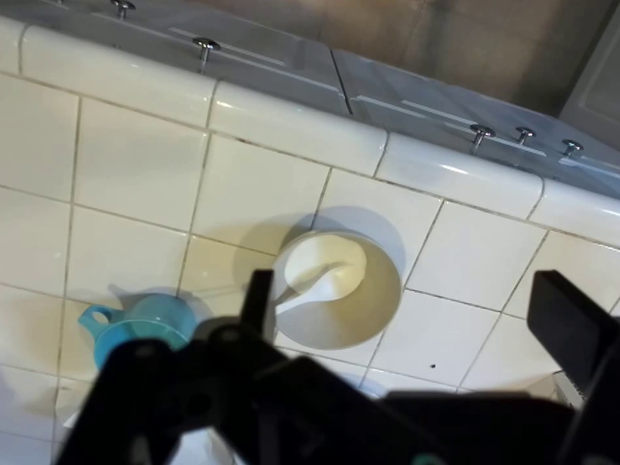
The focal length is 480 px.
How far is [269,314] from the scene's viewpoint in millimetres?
132

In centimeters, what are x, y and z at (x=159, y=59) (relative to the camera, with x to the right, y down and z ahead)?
(-12.7, -14.7, 40.7)

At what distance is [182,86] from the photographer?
1.328 ft

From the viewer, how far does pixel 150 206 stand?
453 mm

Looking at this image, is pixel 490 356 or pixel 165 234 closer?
pixel 165 234

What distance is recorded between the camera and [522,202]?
452mm

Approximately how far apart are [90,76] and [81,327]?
0.266 m

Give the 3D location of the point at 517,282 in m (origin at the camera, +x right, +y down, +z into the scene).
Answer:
(0.215, 0.052, 0.493)

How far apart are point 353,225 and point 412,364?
0.191 m

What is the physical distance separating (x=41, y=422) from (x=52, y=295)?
191mm

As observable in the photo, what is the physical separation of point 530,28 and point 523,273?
1.013m

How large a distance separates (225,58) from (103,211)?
235 mm

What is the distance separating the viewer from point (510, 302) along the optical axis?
0.504m

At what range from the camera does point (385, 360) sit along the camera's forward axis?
1.767ft

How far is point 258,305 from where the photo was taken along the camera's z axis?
130 mm

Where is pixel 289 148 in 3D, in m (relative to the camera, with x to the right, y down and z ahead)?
(-0.018, -0.076, 0.428)

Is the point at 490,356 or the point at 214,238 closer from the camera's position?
the point at 214,238

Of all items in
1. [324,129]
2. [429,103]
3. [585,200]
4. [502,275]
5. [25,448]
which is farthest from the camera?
[429,103]

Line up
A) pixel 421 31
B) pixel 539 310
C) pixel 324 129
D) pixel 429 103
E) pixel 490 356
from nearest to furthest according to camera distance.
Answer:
pixel 539 310, pixel 324 129, pixel 490 356, pixel 429 103, pixel 421 31

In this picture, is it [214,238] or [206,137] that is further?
[214,238]

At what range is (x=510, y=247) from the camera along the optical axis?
475 millimetres

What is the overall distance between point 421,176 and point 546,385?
31.3 cm

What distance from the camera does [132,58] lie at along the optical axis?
39.8 centimetres
